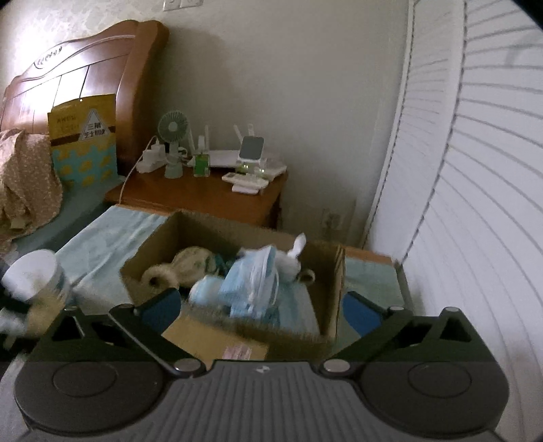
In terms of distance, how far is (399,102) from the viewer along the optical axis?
0.63 meters

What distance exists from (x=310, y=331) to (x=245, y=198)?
1.590 feet

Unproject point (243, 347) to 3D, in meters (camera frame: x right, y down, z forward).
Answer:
(-0.016, 0.092, 0.188)

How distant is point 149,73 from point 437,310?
101.0 cm

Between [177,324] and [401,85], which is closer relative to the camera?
[177,324]

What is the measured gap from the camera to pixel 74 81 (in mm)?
746

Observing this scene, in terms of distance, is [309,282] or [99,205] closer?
[309,282]

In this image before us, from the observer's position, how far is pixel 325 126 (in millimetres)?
790

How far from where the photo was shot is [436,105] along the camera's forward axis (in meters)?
0.37

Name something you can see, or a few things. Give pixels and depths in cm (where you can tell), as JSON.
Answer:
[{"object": "tan plush", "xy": [183, 265], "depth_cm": 28.8}, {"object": "blue mask", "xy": [251, 286], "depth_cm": 22.6}, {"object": "wooden nightstand", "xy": [204, 190], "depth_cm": 69.3}, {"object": "white plush", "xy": [292, 258], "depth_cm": 28.4}, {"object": "white-lidded jar", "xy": [37, 275]}]

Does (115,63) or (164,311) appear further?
(115,63)

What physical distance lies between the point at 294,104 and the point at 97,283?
77.9 cm

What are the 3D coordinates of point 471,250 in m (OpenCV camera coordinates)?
(0.229, 0.019, 0.207)

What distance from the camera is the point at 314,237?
3.362 ft

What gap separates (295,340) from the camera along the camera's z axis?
0.20 metres

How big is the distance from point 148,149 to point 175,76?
1.004 feet

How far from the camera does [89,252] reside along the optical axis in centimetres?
34.8

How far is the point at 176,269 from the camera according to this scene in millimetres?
284
